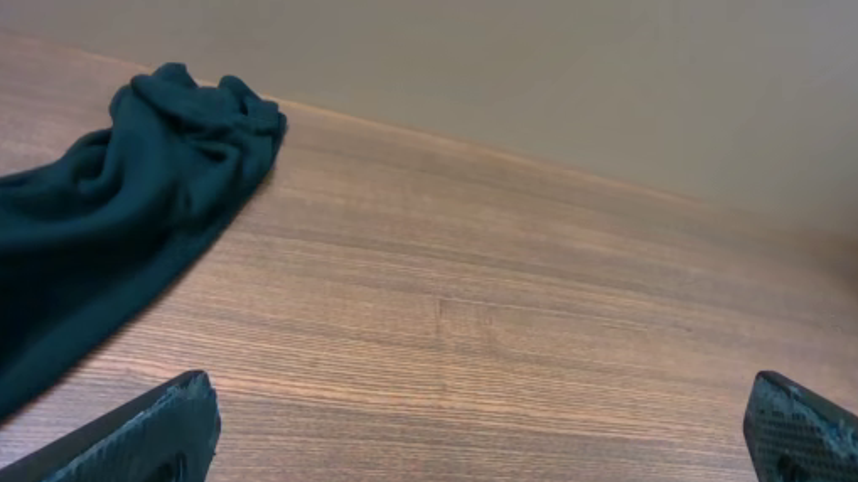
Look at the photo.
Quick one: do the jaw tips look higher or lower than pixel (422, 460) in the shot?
higher
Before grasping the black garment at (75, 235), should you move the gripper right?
no
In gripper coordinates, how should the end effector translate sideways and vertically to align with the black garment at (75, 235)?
21 centimetres to the left; 6 centimetres down
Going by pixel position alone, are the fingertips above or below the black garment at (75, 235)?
below
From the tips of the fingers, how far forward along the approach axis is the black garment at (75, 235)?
17 centimetres
